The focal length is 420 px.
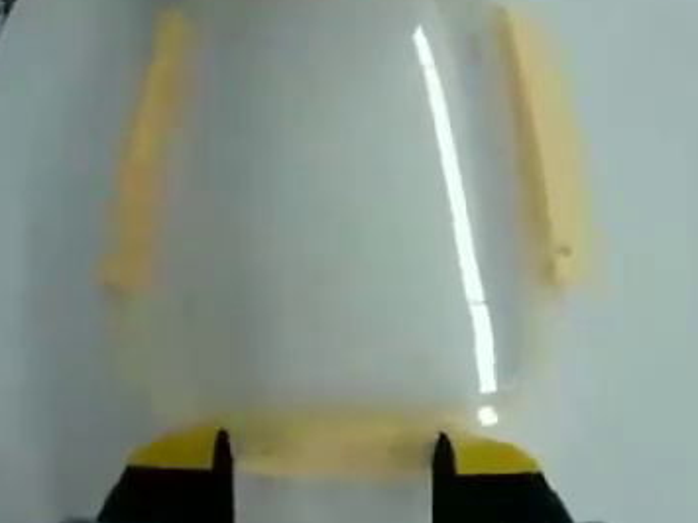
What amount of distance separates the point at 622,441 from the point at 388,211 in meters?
0.124

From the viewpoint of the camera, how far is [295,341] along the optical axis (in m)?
0.125

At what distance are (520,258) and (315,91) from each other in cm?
9.5

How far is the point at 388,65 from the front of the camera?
0.485 feet

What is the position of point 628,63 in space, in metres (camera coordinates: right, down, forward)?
(0.143, -0.099, 0.157)

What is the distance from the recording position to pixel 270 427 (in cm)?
11.9

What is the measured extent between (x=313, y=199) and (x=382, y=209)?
0.075ft

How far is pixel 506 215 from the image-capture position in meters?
0.136

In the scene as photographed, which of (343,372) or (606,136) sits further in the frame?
(606,136)

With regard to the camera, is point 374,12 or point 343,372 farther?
point 374,12

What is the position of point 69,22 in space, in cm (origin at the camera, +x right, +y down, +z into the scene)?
(-14.7, -12.7, 15.5)

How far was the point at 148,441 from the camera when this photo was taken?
11.7 cm

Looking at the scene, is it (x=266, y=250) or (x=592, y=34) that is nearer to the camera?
(x=266, y=250)

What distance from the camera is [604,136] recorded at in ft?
0.479

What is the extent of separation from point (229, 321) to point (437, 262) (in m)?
0.069

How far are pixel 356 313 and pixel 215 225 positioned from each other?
55mm

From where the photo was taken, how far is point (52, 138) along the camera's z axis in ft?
0.458

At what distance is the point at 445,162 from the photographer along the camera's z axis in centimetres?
14.0

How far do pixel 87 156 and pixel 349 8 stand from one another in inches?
4.94

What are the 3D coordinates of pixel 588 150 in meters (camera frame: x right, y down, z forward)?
(0.098, -0.045, 0.144)

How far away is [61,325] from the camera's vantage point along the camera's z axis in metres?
0.124
